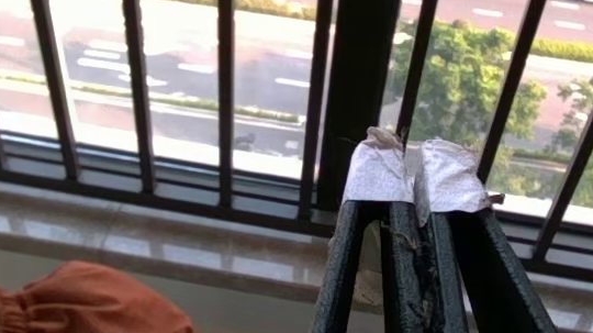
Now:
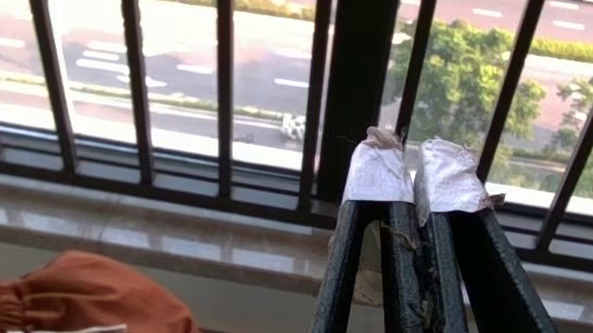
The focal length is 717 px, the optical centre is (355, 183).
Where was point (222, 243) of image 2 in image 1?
[223, 251]
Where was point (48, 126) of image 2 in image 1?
[51, 135]
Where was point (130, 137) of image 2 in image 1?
[131, 145]
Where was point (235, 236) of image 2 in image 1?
[235, 244]
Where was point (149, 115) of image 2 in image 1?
[151, 119]
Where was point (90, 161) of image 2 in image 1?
[92, 169]
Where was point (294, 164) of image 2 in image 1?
[294, 173]
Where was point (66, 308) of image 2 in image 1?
[69, 319]
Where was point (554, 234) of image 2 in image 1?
[552, 238]
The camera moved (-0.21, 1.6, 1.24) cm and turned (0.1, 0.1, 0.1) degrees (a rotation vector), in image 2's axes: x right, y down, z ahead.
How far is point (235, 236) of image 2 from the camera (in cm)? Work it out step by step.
In image 1: (235, 244)
Lens distortion: small
Without the rotation = (235, 244) rotated by (-0.1, -0.1, -0.1) degrees = (234, 245)
Shift in y = 245 - 236 = 9 px, too small to triangulate
Estimated depth ≈ 116.1 cm
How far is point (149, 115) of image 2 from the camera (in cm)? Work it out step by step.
In image 1: (151, 119)
Lens distortion: small
Without the rotation = (151, 119) rotated by (-0.1, -0.1, -0.1) degrees = (150, 121)
Shift in y = 121 - 115 = 6 px, too small to triangulate
Estimated depth ≈ 106.0 cm
